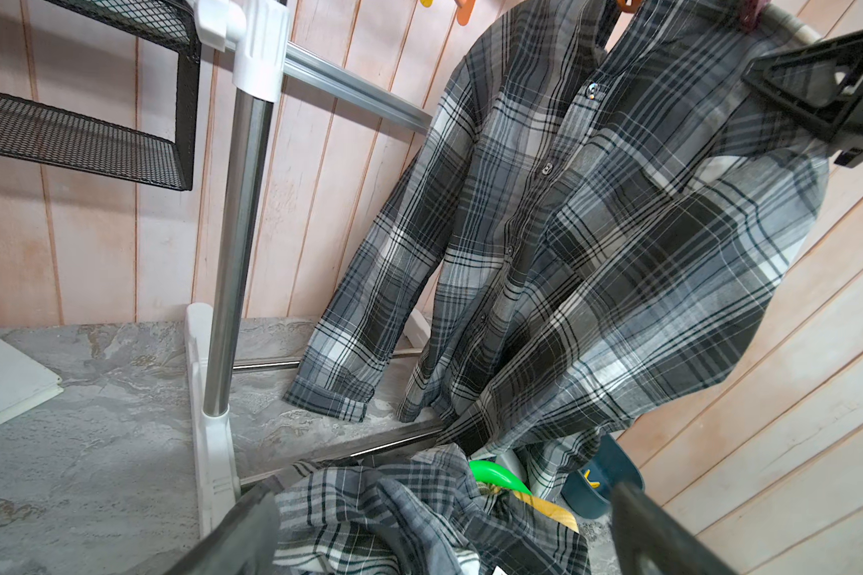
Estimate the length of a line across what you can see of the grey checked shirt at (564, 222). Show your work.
True span: about 37.7 cm
Endpoints: (423, 147), (758, 325)
Apparent span = sqrt((758 - 423)^2 + (325 - 147)^2) = 379 px
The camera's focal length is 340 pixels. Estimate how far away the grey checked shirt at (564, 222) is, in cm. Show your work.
Distance from the camera = focal length * true span / apparent span = 340 * 37.7 / 379 = 33.8 cm
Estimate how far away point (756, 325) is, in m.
0.271
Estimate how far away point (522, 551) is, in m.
0.300
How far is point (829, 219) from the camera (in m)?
0.523
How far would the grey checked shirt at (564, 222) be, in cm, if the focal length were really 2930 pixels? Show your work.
Distance from the camera = focal length * true span / apparent span = 2930 * 37.7 / 379 = 291.5 cm
